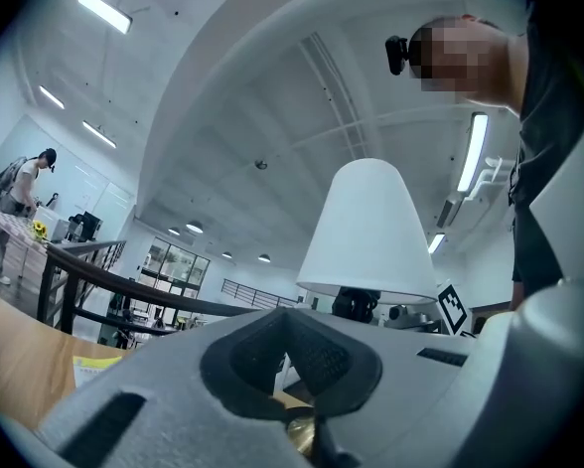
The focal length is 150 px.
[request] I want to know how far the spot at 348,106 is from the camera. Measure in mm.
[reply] 1523
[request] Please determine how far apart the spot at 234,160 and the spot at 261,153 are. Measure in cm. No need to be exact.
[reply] 71
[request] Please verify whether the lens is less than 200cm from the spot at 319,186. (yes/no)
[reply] no
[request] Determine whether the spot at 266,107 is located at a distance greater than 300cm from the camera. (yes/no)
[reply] no
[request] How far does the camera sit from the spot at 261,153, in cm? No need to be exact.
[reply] 281
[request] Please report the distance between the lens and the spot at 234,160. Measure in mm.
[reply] 3049
